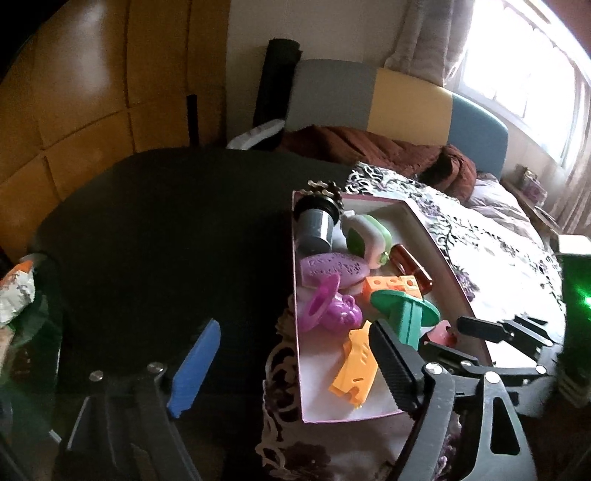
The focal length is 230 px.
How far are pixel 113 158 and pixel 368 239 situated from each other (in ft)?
2.897

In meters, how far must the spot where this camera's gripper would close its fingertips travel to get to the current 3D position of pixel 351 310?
0.065

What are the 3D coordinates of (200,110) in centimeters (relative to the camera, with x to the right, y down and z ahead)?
(-49.2, -78.4, 94.2)

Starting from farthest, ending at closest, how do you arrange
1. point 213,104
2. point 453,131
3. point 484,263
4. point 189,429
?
point 213,104 → point 453,131 → point 484,263 → point 189,429

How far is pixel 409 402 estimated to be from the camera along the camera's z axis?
0.061 m

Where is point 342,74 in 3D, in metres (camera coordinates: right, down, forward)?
(0.213, -0.806, 0.739)

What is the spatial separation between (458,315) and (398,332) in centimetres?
10.3

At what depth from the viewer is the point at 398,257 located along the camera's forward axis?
250 millimetres

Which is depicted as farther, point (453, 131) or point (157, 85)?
point (453, 131)

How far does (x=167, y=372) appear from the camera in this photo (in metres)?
0.066

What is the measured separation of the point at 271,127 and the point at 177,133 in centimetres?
47.2

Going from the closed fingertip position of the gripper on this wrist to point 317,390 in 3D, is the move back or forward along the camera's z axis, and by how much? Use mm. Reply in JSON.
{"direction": "forward", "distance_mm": 25}

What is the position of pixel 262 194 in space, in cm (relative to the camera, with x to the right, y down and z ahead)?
(-5.1, -10.5, 36.2)

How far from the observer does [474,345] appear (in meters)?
0.163

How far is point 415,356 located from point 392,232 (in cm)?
26.4

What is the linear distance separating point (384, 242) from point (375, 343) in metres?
0.141

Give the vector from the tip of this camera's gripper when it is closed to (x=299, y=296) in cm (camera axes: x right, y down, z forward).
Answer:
(0.5, 0.1, 8.6)

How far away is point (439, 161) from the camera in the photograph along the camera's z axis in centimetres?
62.5

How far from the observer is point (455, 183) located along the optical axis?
0.582 meters

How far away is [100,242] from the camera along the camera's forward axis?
10.11 inches

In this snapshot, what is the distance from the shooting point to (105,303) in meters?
0.189

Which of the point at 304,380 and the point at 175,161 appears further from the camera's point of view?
the point at 175,161

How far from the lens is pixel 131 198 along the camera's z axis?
1.138ft

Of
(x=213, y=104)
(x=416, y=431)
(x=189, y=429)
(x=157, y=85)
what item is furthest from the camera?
(x=213, y=104)

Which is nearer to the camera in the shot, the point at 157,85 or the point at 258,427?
the point at 258,427

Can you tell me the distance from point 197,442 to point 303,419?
87mm

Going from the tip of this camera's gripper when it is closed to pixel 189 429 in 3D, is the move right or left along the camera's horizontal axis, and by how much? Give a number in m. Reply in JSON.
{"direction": "left", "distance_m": 0.079}
